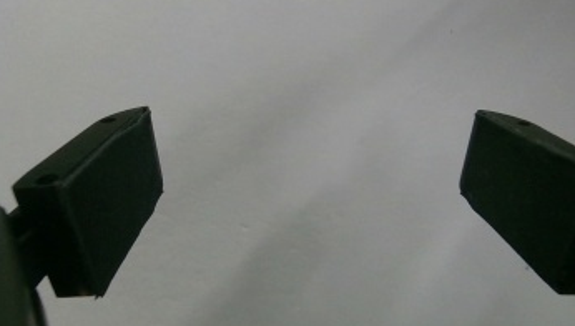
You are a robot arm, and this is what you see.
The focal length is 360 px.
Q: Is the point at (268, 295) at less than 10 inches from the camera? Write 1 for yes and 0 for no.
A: 1
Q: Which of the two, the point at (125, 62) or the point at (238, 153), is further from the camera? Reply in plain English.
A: The farther one is the point at (125, 62).
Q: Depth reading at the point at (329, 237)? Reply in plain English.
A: It's about 5.9 inches away.
